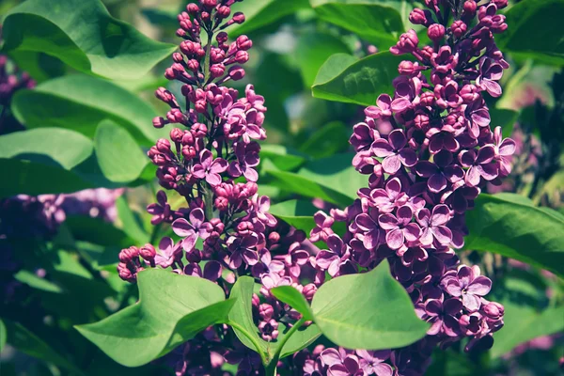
In three-dimensional space, how far apart are the individual lilac floret at (467, 286) and the green leaf at (159, 318)?
(A) 5 inches
(B) 2 inches

(A) 5 inches

how about the stem at (251, 339), is it farther than 7 inches from the camera
(A) Yes
(B) No

(A) Yes

For the log: distance between the stem at (251, 339) and the point at (475, 133)?
(A) 4 inches
(B) 2 inches

(A) 4 inches

